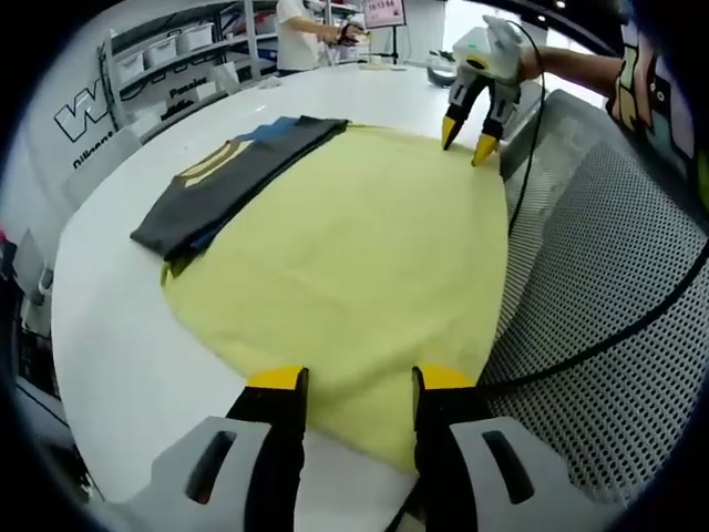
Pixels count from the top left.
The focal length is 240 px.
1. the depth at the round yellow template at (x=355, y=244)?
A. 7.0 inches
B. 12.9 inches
A
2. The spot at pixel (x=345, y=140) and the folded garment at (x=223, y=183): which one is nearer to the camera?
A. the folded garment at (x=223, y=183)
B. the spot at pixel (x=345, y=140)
A
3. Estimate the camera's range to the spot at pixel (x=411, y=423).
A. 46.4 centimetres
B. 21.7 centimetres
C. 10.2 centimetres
C
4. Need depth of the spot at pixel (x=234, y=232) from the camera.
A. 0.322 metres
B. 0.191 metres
B
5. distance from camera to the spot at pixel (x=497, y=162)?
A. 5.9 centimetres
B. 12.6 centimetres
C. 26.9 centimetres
C
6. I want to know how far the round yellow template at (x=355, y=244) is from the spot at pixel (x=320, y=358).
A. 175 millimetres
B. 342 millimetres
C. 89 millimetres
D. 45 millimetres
C
